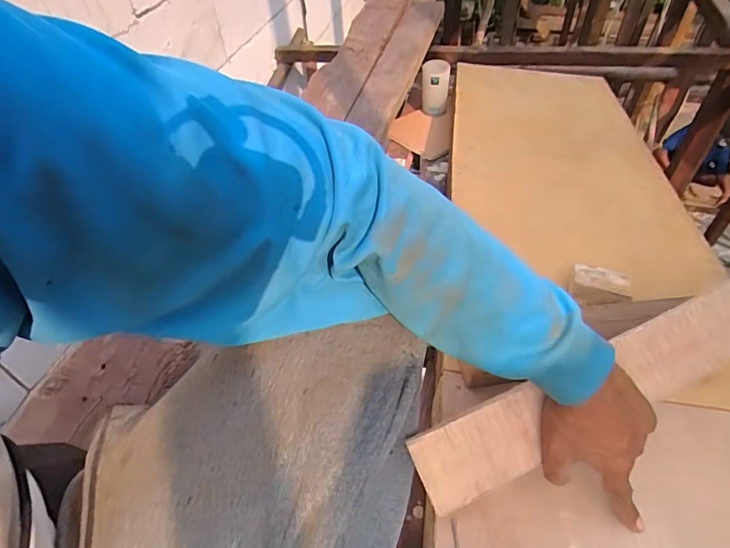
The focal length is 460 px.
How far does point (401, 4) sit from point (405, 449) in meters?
1.318

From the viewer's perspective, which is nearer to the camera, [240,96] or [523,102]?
[240,96]

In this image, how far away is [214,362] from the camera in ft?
1.139

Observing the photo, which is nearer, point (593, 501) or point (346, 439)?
point (346, 439)

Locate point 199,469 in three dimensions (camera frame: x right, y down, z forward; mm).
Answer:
(-113, 134, 318)

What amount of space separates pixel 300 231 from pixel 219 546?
20.8 centimetres

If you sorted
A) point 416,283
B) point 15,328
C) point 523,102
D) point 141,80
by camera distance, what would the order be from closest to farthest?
point 141,80
point 15,328
point 416,283
point 523,102

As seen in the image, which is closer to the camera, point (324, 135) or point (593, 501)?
point (324, 135)

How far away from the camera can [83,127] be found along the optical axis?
176 mm

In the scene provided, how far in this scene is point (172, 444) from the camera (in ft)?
1.108

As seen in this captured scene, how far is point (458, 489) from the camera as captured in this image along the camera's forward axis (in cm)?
39.4

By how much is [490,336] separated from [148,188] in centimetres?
23.1

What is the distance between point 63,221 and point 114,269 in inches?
1.28

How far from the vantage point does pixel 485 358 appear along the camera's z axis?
330 mm

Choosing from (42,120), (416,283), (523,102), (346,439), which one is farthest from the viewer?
(523,102)

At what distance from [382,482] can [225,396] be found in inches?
6.73

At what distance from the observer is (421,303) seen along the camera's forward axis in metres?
0.296

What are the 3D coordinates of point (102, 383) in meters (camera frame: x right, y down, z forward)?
(-0.358, 0.149, 0.636)

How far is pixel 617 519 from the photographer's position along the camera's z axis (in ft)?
1.348

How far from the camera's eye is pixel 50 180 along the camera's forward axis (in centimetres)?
17.3

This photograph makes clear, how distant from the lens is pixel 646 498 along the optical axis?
16.64 inches

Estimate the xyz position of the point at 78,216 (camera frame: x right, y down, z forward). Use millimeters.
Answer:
(-114, -23, 186)

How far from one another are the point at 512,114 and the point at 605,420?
2.668ft
